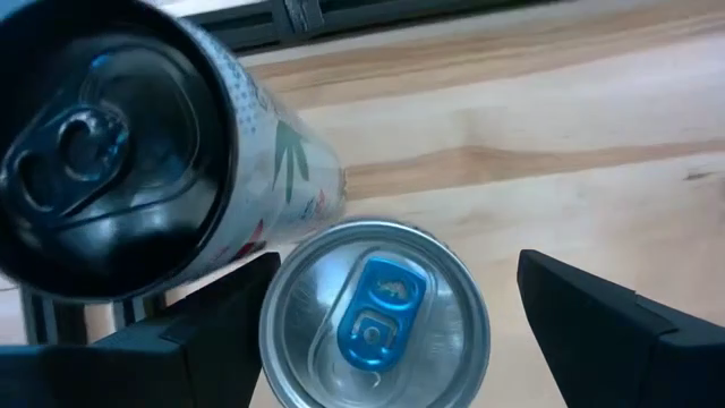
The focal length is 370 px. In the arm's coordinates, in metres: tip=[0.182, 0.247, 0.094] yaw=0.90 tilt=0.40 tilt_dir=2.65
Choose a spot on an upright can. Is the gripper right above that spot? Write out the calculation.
Upright can: at (374, 326)
Spot straight below the gripper: (398, 271)
Offset right in the picture: about -0.006 m
Offset up in the picture: about -0.010 m
Picture right, in the arm's axes = (cos(yaw), sin(yaw)) = (cos(0.90), sin(0.90)) = (0.622, 0.783)
Picture up, in the arm's axes = (-sin(yaw), cos(yaw)) = (-0.783, 0.622)
Move = offset right * picture right + offset up * picture up = -0.006 * (0.622, 0.783) + (-0.010) * (-0.783, 0.622) = (0.004, -0.011) m
Goal = tip + move = (0.182, 0.247) + (0.004, -0.011) = (0.186, 0.236) m
Distance to move = sqrt(0.004^2 + (-0.011)^2) = 0.012 m
Lined up (within 0.02 m)? 0.012 < 0.02, so yes
